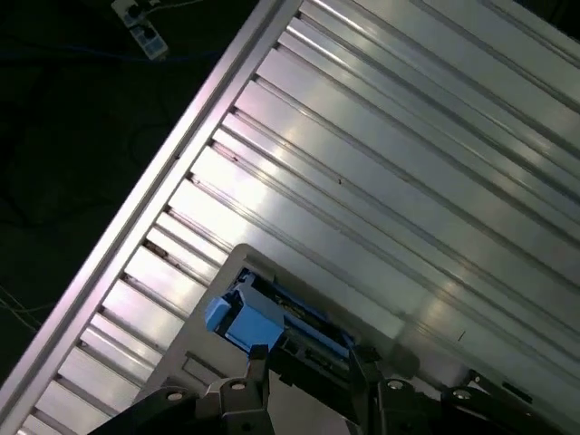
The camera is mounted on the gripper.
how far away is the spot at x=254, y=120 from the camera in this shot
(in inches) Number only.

14.4

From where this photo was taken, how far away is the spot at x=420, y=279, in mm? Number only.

361

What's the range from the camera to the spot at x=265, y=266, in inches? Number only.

13.7

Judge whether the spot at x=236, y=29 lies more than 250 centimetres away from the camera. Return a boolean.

false

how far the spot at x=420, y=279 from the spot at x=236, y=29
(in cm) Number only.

112.9

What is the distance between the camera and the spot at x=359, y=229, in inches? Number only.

14.2

